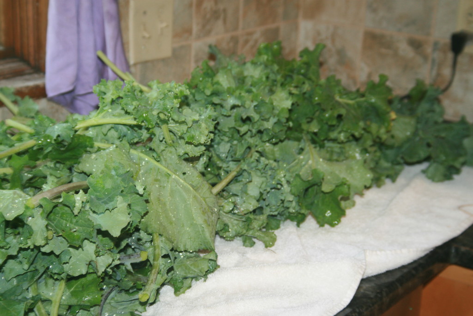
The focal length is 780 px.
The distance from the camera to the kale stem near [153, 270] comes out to 829mm.
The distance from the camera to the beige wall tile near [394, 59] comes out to 1220mm.
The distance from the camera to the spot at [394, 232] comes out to 973mm.
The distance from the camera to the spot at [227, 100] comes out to 906mm.
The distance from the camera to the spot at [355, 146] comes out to 1007mm.
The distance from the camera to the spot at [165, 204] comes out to 837mm.
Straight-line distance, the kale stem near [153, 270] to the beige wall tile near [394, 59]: 582mm.
